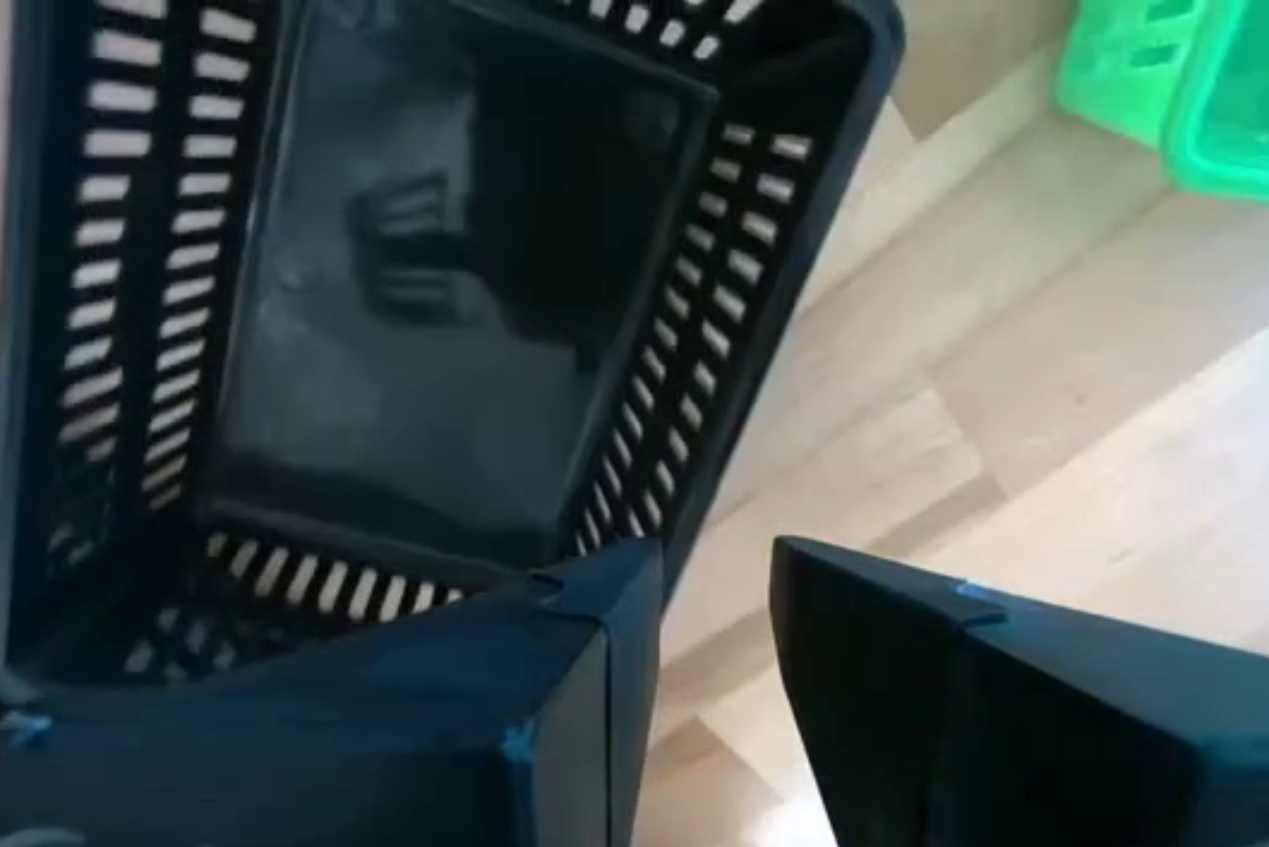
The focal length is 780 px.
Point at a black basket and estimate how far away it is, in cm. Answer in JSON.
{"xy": [344, 416], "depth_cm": 16.6}
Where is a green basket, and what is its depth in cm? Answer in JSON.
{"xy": [1255, 85], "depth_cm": 15.7}
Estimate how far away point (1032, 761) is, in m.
0.048
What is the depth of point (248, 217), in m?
0.149
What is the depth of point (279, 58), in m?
0.138
